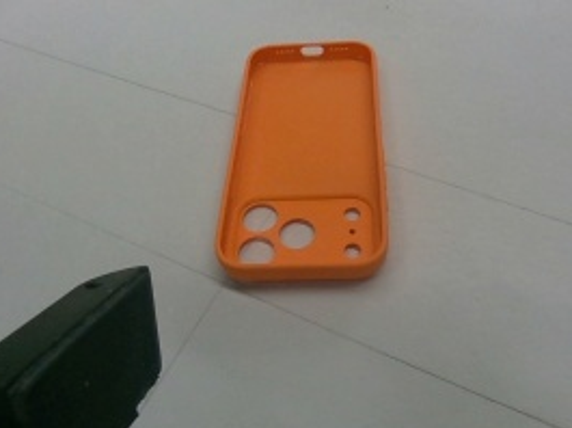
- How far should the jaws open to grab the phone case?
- 78 mm
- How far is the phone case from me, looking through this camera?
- 224 mm
